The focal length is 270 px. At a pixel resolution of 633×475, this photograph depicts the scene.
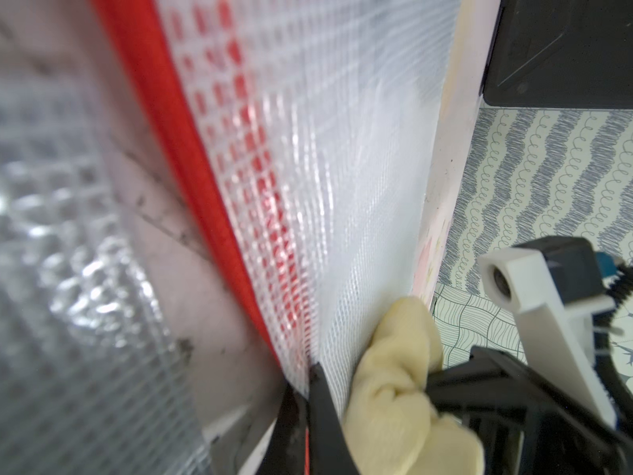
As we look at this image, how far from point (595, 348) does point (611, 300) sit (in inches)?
1.13

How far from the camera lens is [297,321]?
83mm

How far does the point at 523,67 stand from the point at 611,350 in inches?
12.61

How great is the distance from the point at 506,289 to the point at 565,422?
64 millimetres

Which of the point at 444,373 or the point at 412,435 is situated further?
the point at 444,373

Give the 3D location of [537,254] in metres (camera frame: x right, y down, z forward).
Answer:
(0.119, 0.009, 0.148)

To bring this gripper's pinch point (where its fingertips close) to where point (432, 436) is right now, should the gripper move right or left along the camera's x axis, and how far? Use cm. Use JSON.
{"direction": "right", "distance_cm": 6.1}

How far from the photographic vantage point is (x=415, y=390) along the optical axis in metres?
0.148

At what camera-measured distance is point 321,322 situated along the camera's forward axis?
9.7 centimetres

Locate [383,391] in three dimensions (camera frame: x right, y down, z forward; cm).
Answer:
(3.5, 7.5, 14.1)

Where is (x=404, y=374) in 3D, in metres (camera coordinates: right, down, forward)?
(0.049, 0.071, 0.151)

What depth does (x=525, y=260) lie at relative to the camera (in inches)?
5.84

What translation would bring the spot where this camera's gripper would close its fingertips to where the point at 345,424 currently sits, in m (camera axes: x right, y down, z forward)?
(0.018, 0.039, 0.040)

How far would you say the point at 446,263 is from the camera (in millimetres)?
573

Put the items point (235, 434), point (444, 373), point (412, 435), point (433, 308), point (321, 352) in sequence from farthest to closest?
point (433, 308) > point (444, 373) > point (412, 435) > point (321, 352) > point (235, 434)

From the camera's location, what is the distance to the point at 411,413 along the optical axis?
134mm

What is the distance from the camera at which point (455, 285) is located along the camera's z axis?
0.578m

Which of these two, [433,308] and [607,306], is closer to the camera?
[607,306]

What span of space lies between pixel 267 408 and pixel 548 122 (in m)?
0.566

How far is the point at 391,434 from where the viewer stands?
12.8cm

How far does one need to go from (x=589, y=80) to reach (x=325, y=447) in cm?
43.4

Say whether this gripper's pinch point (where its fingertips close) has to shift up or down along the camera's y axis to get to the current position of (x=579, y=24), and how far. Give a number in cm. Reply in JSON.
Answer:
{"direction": "up", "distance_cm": 26.3}

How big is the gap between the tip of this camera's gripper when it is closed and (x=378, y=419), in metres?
0.058

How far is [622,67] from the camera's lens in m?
0.286

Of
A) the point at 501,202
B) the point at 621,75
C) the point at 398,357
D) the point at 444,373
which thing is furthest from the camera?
the point at 501,202

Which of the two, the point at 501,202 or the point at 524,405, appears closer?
the point at 524,405

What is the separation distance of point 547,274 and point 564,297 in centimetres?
1.6
